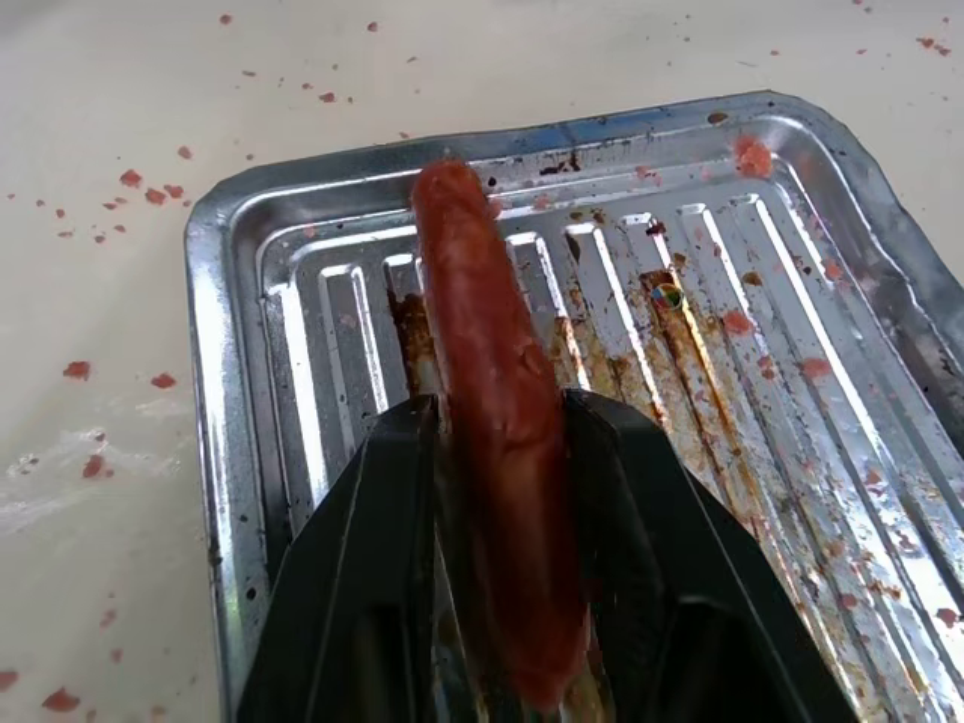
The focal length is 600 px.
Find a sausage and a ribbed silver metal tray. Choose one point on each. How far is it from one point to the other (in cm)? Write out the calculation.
Sausage: at (503, 399), depth: about 8.6 cm
Ribbed silver metal tray: at (799, 377), depth: about 11.3 cm
Gap in the image plane: about 5.8 cm
Depth gap = 11.3 - 8.6 = 2.7 cm
Straight-line distance = sqrt(gap in the image plane^2 + depth gap^2) = sqrt(5.8^2 + 2.7^2) = 6.4 cm
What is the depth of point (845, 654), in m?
0.095
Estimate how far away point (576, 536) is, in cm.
8.4
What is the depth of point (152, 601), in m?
0.093
